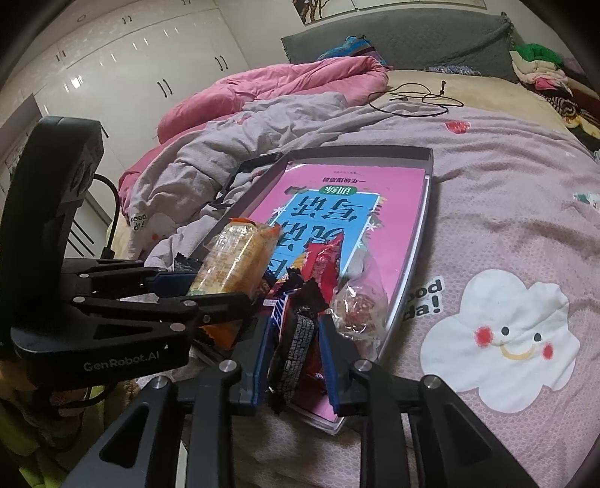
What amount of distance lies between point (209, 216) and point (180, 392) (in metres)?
0.362

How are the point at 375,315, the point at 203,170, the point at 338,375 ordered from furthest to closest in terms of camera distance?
the point at 203,170, the point at 375,315, the point at 338,375

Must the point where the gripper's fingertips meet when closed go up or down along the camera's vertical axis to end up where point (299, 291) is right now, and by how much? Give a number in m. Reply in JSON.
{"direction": "up", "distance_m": 0.021}

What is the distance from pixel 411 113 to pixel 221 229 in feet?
1.617

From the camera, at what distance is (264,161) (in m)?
0.391

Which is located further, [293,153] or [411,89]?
[411,89]

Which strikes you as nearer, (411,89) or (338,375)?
(338,375)

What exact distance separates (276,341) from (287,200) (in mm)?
229

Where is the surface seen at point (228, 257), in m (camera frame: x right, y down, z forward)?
(-0.050, -0.004, 0.159)

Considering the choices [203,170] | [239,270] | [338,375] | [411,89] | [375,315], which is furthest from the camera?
[411,89]

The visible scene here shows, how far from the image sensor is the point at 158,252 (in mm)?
325

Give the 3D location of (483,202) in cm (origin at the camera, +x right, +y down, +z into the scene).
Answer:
(20.1, -6.4, 18.2)

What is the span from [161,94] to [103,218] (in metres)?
1.377

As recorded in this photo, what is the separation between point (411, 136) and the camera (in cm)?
31.3

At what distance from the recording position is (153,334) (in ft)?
0.243

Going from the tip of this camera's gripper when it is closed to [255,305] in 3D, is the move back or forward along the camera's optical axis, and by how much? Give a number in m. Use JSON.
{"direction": "forward", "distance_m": 0.036}

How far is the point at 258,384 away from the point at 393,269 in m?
0.148

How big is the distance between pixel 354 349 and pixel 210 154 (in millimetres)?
449

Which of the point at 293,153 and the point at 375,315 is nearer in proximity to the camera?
the point at 375,315

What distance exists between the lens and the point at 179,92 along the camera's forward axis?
167.8 centimetres

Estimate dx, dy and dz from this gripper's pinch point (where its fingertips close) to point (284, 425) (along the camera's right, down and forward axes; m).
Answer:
(-0.010, 0.075, 0.000)

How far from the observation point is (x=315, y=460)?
0.351 ft

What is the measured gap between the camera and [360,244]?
20.9 cm

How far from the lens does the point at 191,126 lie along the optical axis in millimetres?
683

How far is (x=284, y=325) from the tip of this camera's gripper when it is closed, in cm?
1.6

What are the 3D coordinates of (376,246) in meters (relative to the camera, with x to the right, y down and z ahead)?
(0.072, -0.015, 0.201)

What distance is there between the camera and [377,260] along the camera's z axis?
0.628 feet
